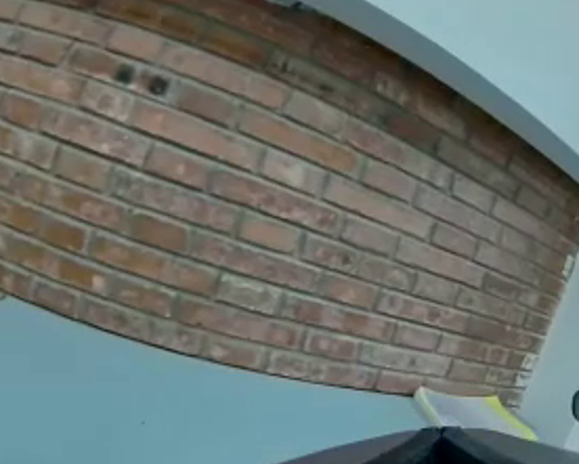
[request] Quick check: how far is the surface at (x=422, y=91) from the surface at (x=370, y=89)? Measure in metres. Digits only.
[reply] 0.112
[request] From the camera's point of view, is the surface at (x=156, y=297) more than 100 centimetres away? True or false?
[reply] False.
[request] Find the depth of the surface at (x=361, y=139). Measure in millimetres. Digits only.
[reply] 601
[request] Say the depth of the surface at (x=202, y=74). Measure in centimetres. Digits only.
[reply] 58.6
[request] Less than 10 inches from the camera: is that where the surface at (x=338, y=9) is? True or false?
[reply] False.
